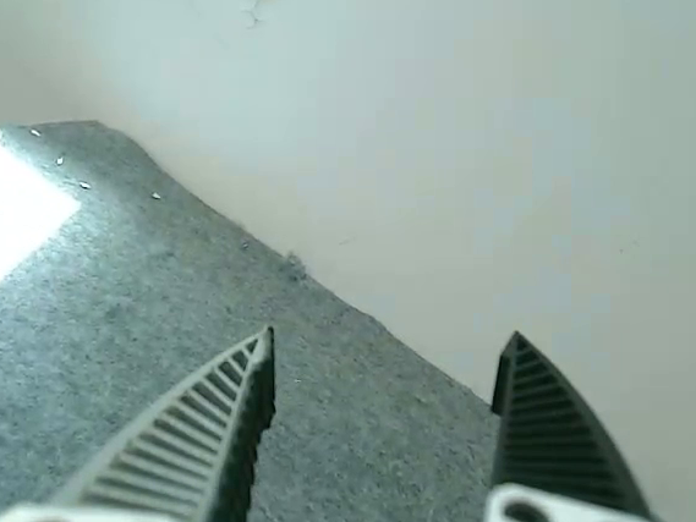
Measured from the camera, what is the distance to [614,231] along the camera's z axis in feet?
1.484

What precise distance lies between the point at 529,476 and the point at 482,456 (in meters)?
0.392

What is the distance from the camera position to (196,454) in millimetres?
89

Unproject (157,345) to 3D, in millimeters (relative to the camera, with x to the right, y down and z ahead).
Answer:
(-131, 58, 377)

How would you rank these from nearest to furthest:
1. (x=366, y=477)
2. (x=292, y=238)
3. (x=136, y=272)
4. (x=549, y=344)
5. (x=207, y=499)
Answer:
1. (x=207, y=499)
2. (x=366, y=477)
3. (x=136, y=272)
4. (x=549, y=344)
5. (x=292, y=238)

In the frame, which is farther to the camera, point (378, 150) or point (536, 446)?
point (378, 150)

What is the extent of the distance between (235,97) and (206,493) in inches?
20.17

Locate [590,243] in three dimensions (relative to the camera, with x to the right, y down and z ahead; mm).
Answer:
(200, -14, 462)

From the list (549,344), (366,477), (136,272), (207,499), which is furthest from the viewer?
(549,344)

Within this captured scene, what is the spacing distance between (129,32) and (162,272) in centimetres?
28.5

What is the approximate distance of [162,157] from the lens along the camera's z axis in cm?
60.1

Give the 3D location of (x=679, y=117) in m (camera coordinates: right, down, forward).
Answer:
(0.245, -0.106, 0.414)

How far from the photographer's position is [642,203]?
439 millimetres

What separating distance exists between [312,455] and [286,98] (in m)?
0.329

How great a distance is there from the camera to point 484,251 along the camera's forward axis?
1.627ft

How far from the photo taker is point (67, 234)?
433 millimetres

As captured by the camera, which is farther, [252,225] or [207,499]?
[252,225]

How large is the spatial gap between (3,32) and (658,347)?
75.9 cm

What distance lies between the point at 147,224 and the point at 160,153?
135 mm

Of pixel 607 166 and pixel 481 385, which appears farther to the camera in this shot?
pixel 481 385

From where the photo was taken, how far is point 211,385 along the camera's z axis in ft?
0.340

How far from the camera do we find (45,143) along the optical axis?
1.749ft

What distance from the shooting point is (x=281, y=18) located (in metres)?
0.505
